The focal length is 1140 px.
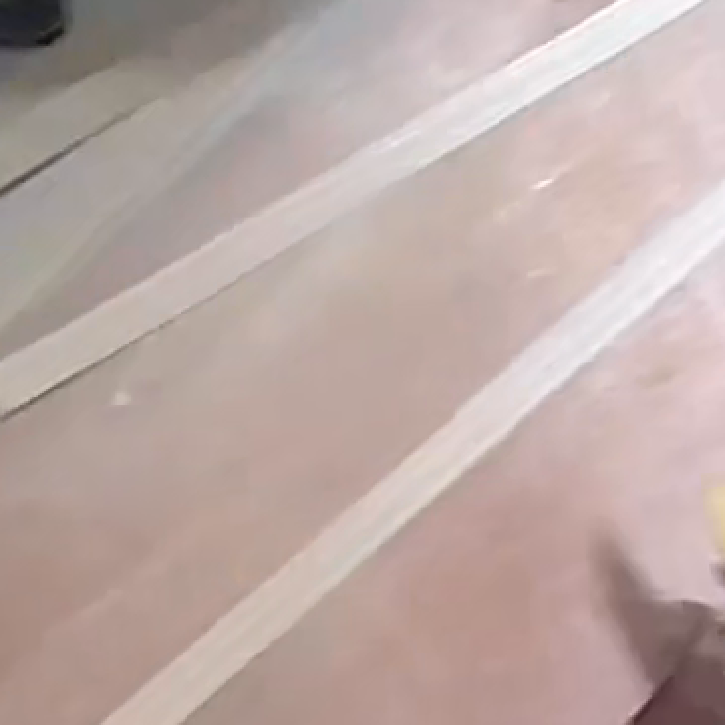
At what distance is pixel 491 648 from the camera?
534mm

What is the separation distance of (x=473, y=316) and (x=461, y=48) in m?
0.137

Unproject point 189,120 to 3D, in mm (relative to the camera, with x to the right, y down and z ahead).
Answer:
(-87, -123, 594)

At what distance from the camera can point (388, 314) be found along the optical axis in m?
0.554

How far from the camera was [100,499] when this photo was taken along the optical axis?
0.529 meters

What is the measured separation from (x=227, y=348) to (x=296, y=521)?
8.7cm

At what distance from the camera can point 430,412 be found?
0.551 metres

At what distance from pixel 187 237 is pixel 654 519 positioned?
0.903 feet

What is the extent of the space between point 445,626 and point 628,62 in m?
0.296

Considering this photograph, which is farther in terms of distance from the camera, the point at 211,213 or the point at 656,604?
the point at 211,213

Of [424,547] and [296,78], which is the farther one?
[296,78]

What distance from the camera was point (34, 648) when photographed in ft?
1.691

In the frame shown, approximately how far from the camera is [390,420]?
54.9 cm

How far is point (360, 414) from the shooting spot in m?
0.547

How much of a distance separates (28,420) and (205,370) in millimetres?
83

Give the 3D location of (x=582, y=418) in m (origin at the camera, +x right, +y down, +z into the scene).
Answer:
(0.107, 0.027, 0.545)

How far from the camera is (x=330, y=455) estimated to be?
0.542 metres

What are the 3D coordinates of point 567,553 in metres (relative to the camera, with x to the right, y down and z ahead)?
(0.097, 0.090, 0.532)

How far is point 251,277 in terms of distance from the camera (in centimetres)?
54.8
